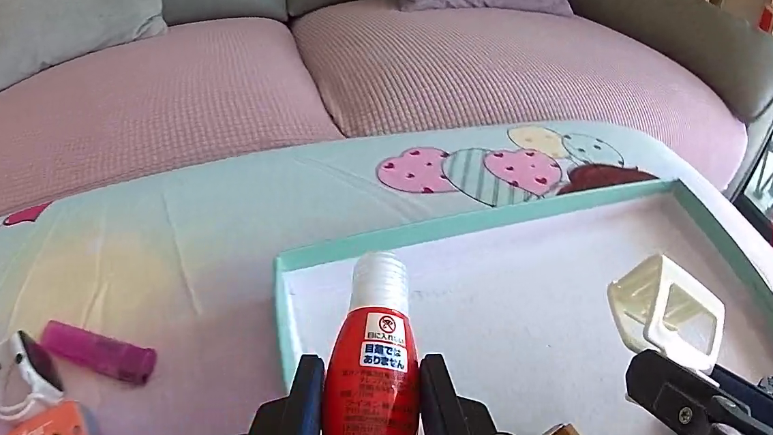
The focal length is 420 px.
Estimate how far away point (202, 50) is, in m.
0.514
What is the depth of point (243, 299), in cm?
21.9
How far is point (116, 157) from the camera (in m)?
0.340
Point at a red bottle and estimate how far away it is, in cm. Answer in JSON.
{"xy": [370, 389], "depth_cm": 10.7}
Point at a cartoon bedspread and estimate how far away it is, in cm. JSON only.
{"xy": [165, 260], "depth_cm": 23.6}
